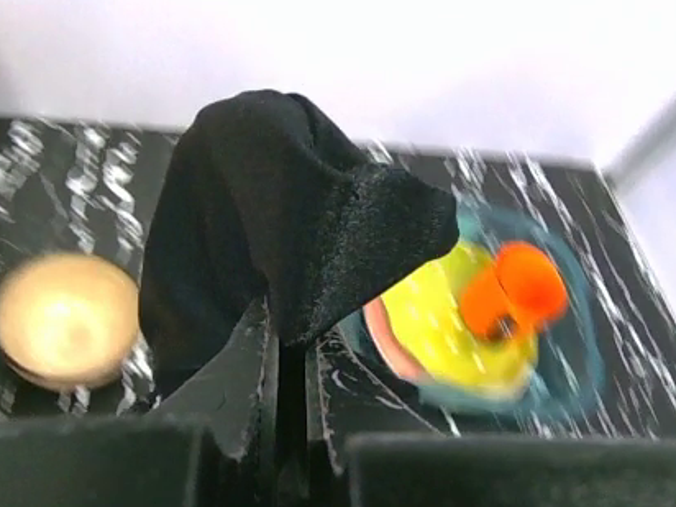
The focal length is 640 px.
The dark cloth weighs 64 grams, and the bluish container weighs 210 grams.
What distance is the point at column 66, row 86 from the camera at (millimeters)? Use a full sentence. By my estimate, the point at column 66, row 86 is 703 mm from the camera.
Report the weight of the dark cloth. The dark cloth weighs 64 grams.
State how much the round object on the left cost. I can't tell from the photo how much it cost.
Tell me if the point at column 442, row 74 is nearer to the camera than 1000 mm. Yes.
Which is closer: the small golden bowl at column 66, row 317, the point at column 461, row 210? Use a full sentence. The nearer to the camera, of the small golden bowl at column 66, row 317 and the point at column 461, row 210, is the small golden bowl at column 66, row 317.
How far into the scene is the point at column 389, row 294, counting from the camera (millimeters)? Use a full sentence. By my estimate, the point at column 389, row 294 is 725 mm from the camera.
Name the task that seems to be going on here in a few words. Picking up a piece of fabric.
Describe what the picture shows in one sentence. A gripper holds up a dark piece of cloth over a black marble-patterned surface, with a round golden object on the left and a bluish container holding yellow and orange items on the right.
